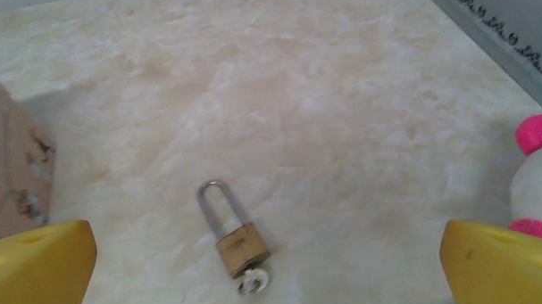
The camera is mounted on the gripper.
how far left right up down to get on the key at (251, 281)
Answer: Adjust 1.0 centimetres to the left and 13.3 centimetres down.
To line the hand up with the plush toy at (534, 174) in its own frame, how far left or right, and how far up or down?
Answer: The sideways and vertical offset from the gripper's axis to the plush toy at (534, 174) is 15.5 centimetres to the right and 5.0 centimetres down.
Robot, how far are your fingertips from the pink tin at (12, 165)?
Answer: 24.9 centimetres.
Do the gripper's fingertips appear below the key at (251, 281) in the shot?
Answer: No.
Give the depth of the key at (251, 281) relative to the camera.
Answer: Maybe 23.2 centimetres.
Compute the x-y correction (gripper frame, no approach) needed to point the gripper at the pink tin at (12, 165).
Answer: The sideways and vertical offset from the gripper's axis to the pink tin at (12, 165) is 18.7 centimetres to the left and 7.8 centimetres down.
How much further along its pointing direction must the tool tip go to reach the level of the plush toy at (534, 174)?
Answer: About 9.4 centimetres.
